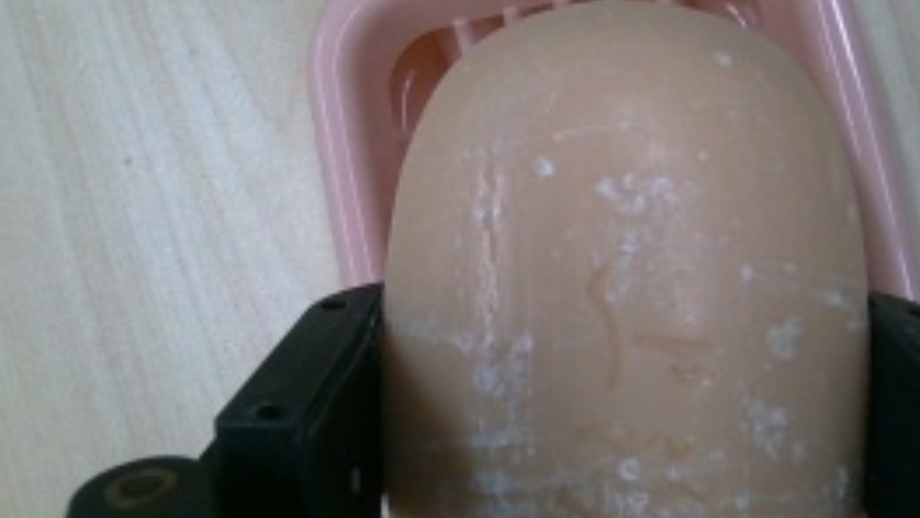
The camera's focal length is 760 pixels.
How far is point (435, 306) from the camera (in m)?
0.08
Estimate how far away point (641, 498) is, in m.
0.07
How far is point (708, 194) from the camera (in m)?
0.07
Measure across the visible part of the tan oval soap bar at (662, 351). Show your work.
True size ≈ 5.1 cm
Edge pixels: (386, 351), (865, 351)
Size in pixels = 865 − 386 = 479 px
